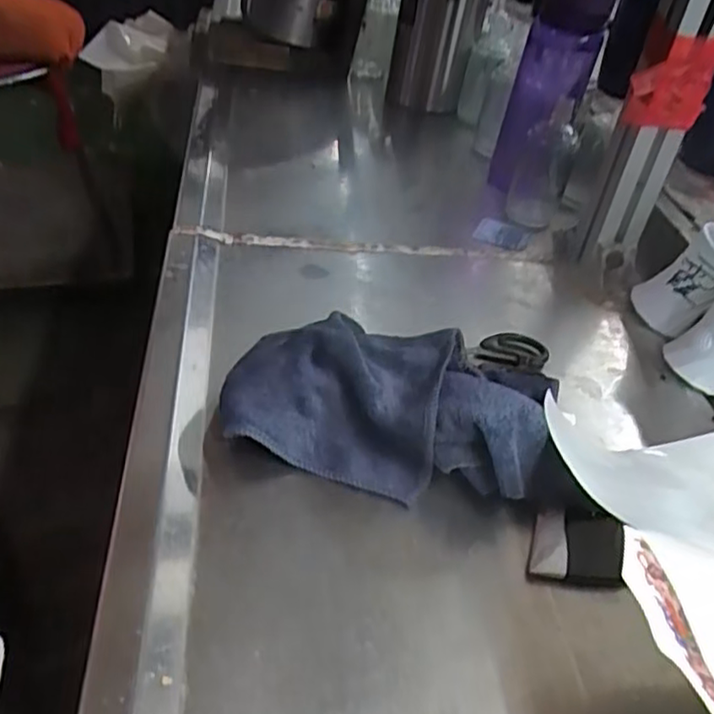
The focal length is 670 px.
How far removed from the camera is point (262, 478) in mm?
419

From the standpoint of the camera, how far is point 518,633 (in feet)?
1.18

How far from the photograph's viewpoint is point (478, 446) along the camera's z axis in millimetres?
398

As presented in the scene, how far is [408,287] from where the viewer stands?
60.9cm

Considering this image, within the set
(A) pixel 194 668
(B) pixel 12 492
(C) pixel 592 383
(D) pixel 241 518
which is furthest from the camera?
(B) pixel 12 492

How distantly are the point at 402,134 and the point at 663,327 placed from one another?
46.8 centimetres

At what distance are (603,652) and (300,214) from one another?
2.587ft

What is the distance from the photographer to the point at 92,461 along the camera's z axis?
1.15m

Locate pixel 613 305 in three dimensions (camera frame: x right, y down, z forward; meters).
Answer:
(0.228, -0.046, 0.597)

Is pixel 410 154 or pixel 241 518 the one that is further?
pixel 410 154

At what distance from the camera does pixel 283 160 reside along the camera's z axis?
86.1 centimetres

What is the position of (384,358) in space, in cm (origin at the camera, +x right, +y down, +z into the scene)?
(1.8, 0.1, 45.0)

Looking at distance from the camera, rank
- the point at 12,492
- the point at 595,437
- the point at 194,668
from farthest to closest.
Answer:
the point at 12,492 > the point at 595,437 > the point at 194,668

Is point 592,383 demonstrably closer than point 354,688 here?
No

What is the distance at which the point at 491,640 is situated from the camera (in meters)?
0.35

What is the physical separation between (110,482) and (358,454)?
0.80m

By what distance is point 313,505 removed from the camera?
399mm

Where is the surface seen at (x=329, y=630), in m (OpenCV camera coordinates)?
(-0.014, 0.137, 0.337)

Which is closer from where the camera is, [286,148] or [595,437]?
[595,437]

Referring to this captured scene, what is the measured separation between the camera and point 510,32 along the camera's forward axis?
852 millimetres

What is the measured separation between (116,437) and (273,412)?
0.86 meters

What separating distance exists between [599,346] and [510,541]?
0.784ft

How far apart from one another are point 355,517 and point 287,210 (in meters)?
0.70
